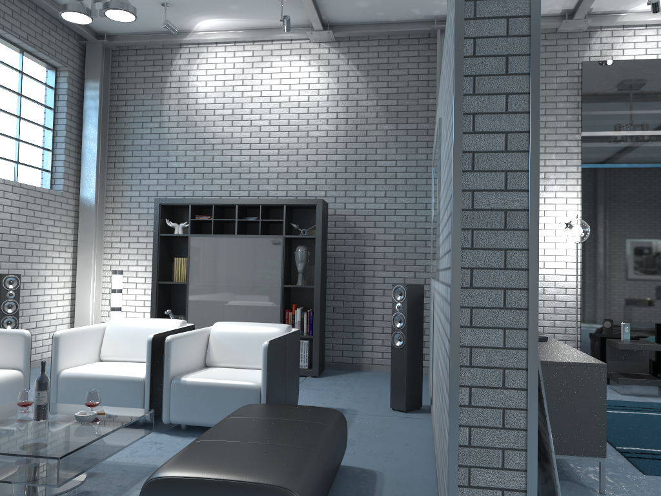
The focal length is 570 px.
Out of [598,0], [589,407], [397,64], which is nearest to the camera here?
[589,407]

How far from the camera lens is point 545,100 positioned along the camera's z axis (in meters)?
6.45

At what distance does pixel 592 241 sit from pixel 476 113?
183 inches

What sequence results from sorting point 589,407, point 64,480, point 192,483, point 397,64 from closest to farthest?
point 192,483 → point 64,480 → point 589,407 → point 397,64

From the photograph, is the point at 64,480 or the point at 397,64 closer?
the point at 64,480

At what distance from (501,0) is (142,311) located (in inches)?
237

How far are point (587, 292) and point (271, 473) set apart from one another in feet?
16.2

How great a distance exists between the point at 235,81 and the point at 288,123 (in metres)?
0.86

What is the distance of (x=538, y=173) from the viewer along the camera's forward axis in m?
2.08

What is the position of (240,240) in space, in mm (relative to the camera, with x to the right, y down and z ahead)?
(-993, -82, 6313)

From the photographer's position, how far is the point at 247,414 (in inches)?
123

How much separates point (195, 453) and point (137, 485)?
2.54ft

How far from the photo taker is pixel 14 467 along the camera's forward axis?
8.81 ft

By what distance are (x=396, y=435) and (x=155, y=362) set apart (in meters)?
1.78

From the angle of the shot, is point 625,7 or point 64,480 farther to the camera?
point 625,7

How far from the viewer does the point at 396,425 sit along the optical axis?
426cm

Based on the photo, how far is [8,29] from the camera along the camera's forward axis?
5826mm

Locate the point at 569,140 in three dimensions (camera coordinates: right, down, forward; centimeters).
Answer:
(267, -120, 639)

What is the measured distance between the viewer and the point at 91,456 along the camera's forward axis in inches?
107

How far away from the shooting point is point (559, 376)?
3054mm

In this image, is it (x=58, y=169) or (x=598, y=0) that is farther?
(x=58, y=169)

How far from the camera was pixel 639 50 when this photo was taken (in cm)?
632

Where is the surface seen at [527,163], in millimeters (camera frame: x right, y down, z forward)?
(721, -310, 2092)
